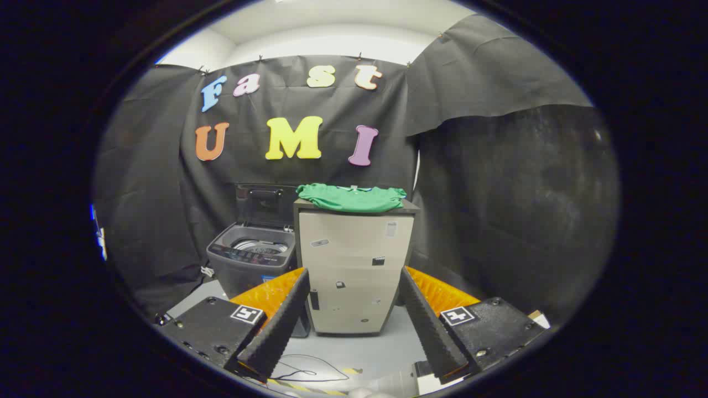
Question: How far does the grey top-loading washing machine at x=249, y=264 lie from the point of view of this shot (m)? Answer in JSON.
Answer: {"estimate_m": 0.498}

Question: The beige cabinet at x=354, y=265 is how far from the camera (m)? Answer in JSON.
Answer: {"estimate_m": 0.554}

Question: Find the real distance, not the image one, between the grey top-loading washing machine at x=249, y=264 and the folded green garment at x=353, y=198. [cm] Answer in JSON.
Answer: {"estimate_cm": 43.5}

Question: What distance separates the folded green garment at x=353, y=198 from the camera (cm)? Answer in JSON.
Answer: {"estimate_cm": 57.1}

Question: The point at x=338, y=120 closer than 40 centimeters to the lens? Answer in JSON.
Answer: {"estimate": false}

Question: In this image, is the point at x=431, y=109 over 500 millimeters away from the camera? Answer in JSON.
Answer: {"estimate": true}

